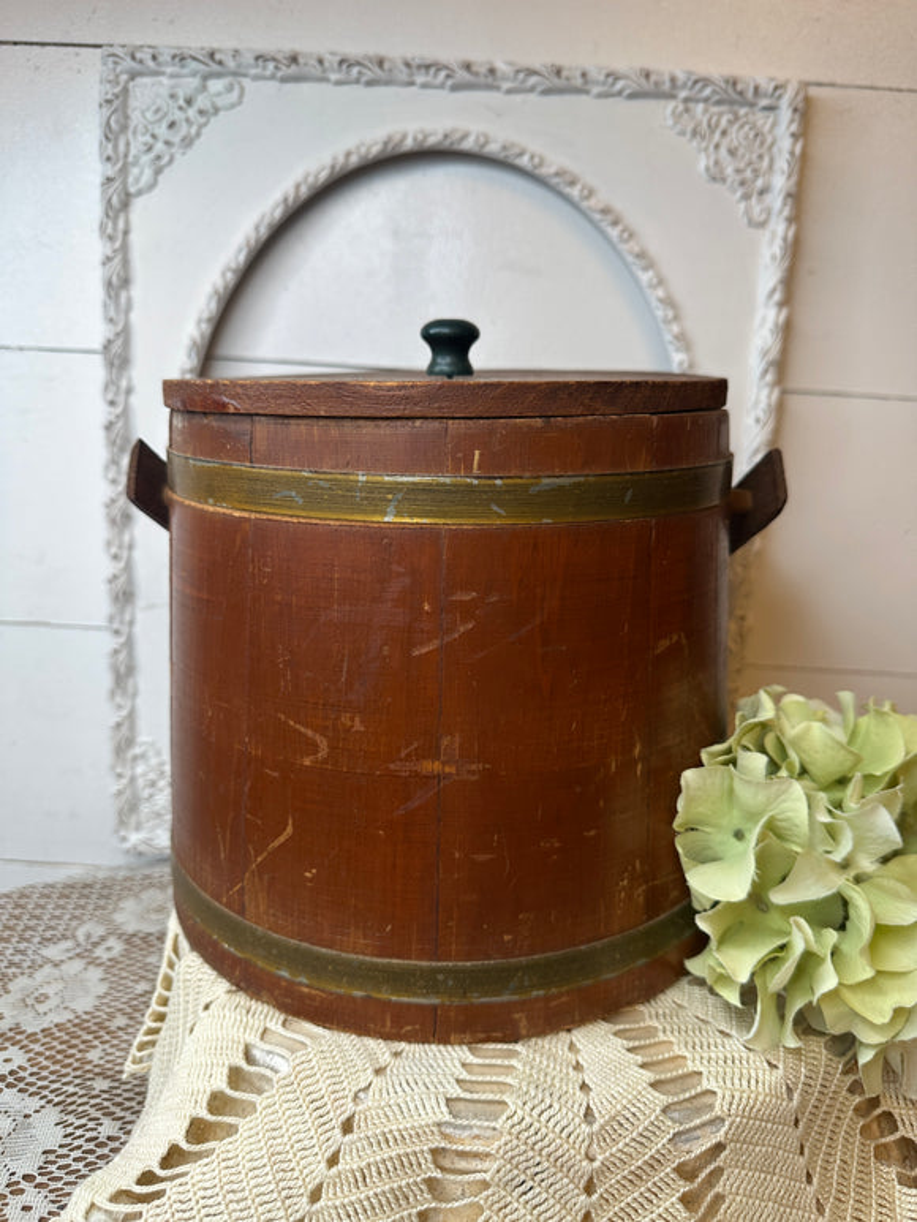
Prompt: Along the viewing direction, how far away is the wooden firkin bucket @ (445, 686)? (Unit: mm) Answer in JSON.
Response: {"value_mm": 590}

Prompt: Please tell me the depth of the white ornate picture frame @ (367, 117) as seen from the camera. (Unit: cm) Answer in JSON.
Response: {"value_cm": 87.3}

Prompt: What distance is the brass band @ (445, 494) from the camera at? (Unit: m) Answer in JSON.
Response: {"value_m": 0.579}

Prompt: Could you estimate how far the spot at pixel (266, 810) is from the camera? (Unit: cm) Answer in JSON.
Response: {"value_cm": 62.4}

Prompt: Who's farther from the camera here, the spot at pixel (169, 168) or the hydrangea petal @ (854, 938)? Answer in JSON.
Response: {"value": "spot at pixel (169, 168)"}

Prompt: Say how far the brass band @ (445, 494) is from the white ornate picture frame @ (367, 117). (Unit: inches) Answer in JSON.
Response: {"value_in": 15.1}

